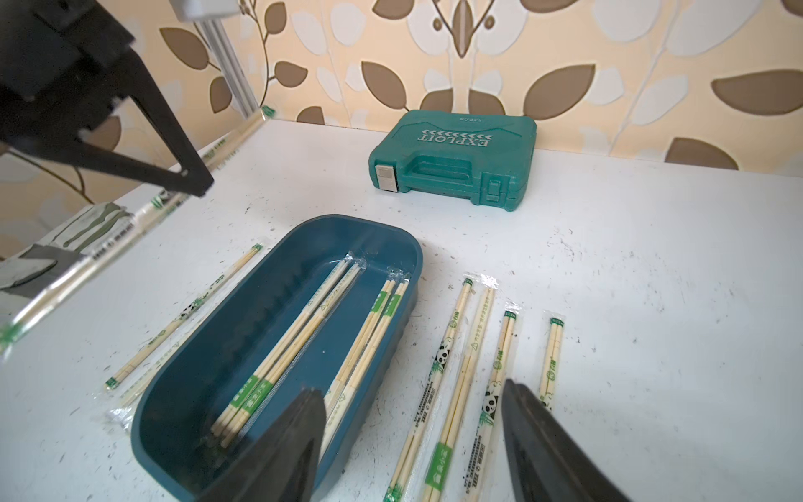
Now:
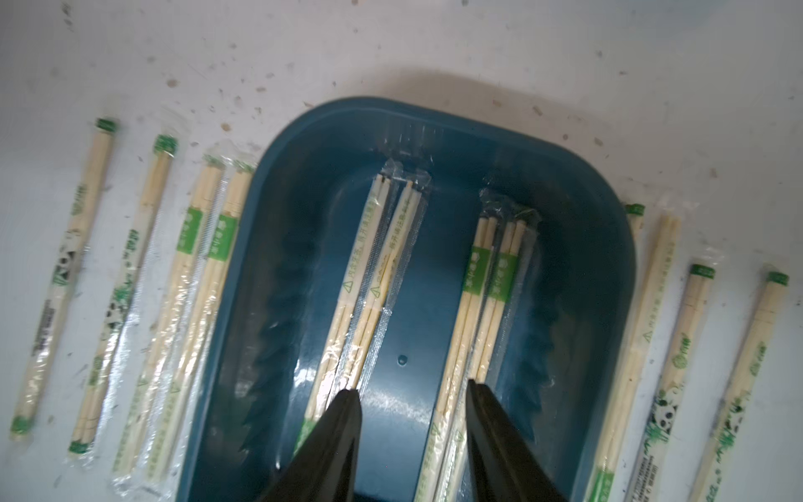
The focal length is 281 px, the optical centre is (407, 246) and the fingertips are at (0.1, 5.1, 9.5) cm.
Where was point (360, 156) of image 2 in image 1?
[335, 248]
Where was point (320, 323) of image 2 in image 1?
[287, 322]
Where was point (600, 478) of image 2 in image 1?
[440, 451]
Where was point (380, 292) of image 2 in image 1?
[325, 308]
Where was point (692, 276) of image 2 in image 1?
[504, 318]
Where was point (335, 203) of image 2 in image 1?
[318, 269]
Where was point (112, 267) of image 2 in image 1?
[202, 290]
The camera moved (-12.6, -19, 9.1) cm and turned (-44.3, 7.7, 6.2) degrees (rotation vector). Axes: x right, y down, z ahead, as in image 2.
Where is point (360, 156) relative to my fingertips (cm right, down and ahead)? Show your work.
Match in image 1: (335, 248)
Lens distortion: small
With the camera's turn undone = (335, 248) rotated by (44.3, -7.7, -6.2) degrees = (239, -16)
Parallax in y = -16 − 156 = -172 px
Pixels from centre = -16 − 246 = -262 px
Depth = (focal length × move down − pixels from centre × move ahead) ÷ parallax = (281 × (-19) − (-262) × 9.1) ÷ (-172) = (-5339 − (-2384.2)) ÷ (-172) = -2954.8 ÷ (-172) = 17.2 cm
Right of the camera ≈ -2.9 cm
Down from the camera ≈ -5.1 cm
From the fingertips = (right, down, depth) − fingertips = (-2.9, -5.1, 17.2) − (0.1, 5.1, 9.5) = (-3.0, -10.2, 7.7) cm
Is that point where the fingertips would close? no
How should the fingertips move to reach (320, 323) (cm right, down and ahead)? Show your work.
Match in image 1: (287, 322)
Lens distortion: small
With the camera's turn undone = (287, 322) rotated by (44.3, -7.7, -6.2) degrees = (222, 105)
Parallax in y = 105 − 323 = -218 px
Pixels from centre = 105 − 246 = -141 px
Depth = (focal length × move down − pixels from centre × move ahead) ÷ parallax = (281 × (-19) − (-141) × 9.1) ÷ (-218) = (-5339 − (-1283.1)) ÷ (-218) = -4055.9 ÷ (-218) = 18.6 cm
Right of the camera ≈ -5.7 cm
Down from the camera ≈ 4.8 cm
From the fingertips = (right, down, depth) − fingertips = (-5.7, 4.8, 18.6) − (0.1, 5.1, 9.5) = (-5.8, -0.3, 9.1) cm
Is that point where the fingertips would close? no
